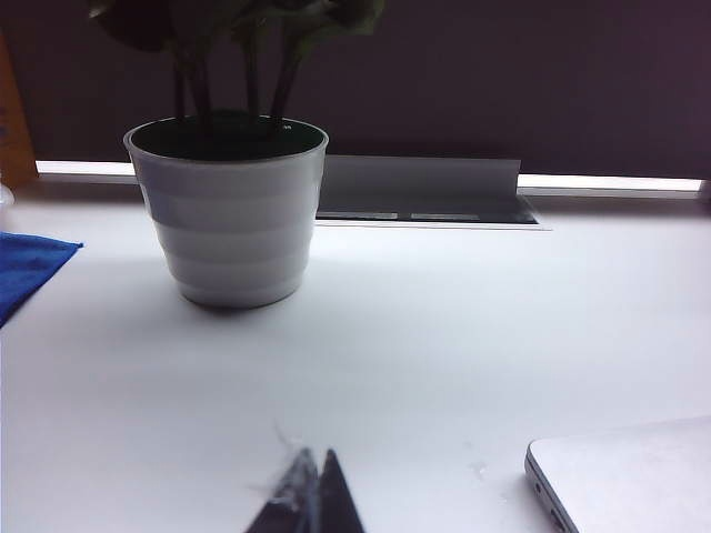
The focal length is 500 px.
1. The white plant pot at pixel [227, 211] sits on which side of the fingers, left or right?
Confirmed: left.
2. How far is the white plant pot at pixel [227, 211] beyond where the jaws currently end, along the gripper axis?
0.284 m forward.
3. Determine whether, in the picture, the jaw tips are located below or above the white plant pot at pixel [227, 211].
In the picture, the jaw tips are below the white plant pot at pixel [227, 211].
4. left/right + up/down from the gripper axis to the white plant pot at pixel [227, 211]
It's 0.096 m left and 0.066 m down in the gripper's frame.
